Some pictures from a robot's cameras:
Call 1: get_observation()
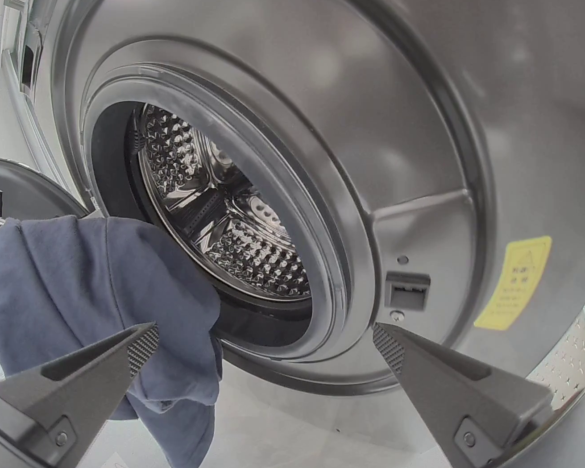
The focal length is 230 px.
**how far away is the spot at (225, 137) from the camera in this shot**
I'd say 4.0 inches.

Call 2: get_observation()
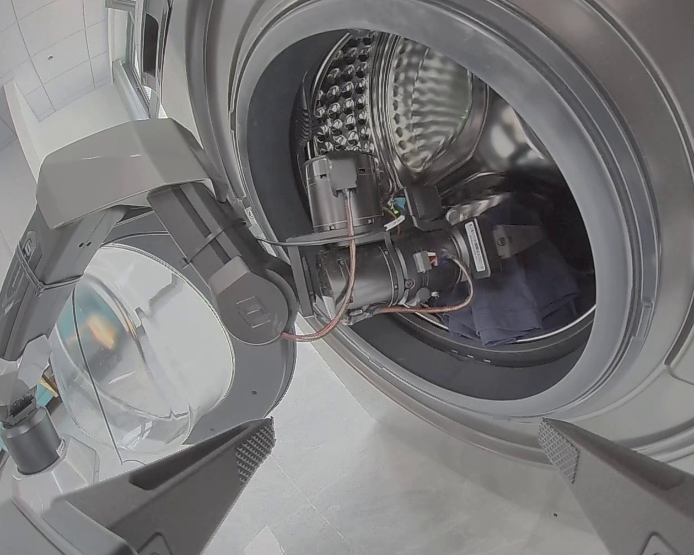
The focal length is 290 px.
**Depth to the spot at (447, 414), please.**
Roughly 11.1 inches from the viewpoint.

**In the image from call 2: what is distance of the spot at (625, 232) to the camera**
About 2.5 inches from the camera.

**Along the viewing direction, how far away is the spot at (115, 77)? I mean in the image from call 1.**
Around 4.2 inches.

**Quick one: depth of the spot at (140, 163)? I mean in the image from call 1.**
Roughly 10.6 inches.

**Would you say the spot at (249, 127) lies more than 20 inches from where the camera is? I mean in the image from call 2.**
No.

